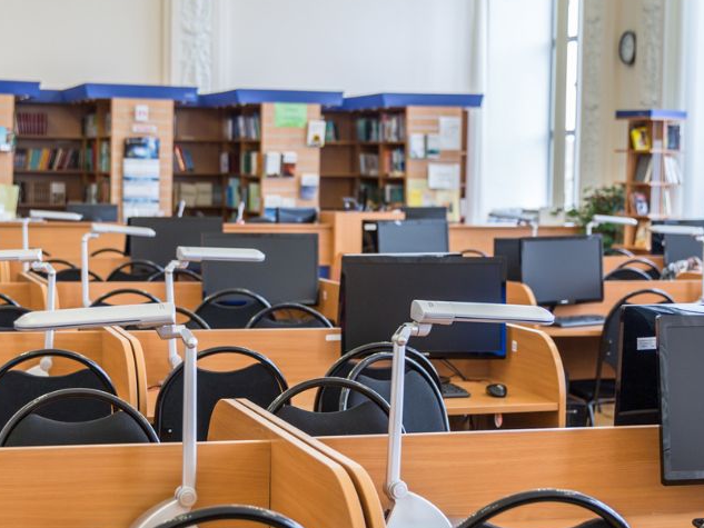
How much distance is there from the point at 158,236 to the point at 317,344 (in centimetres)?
310

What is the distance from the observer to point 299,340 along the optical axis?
16.0ft

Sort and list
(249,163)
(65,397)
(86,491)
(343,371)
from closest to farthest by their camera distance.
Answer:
(86,491)
(65,397)
(343,371)
(249,163)

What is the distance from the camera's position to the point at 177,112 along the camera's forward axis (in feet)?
46.4

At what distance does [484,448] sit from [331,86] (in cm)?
1221

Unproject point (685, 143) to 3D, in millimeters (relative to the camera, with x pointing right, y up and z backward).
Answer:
(2981, 1073, -11132)

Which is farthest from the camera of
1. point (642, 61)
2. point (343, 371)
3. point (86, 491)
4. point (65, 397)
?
point (642, 61)

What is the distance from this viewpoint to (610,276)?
775 centimetres

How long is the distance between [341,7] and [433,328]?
1064 cm

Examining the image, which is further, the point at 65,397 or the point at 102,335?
the point at 102,335

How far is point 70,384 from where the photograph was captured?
370 cm

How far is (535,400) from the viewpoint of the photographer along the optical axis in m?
4.51

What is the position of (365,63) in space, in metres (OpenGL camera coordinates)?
(0.16, 2.41, -14.96)

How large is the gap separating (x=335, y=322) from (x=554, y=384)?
6.34 ft

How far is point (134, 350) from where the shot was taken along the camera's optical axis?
13.6ft

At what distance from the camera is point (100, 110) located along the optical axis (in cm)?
1314

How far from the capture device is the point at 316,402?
3691mm

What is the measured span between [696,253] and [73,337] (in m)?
5.03

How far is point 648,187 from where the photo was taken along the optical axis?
10.9m

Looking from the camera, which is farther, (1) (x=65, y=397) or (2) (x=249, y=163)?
(2) (x=249, y=163)

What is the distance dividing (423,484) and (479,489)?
14 cm

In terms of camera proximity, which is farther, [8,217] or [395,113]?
[395,113]

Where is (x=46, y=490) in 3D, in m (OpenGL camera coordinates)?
(-0.63, -0.47, -2.60)
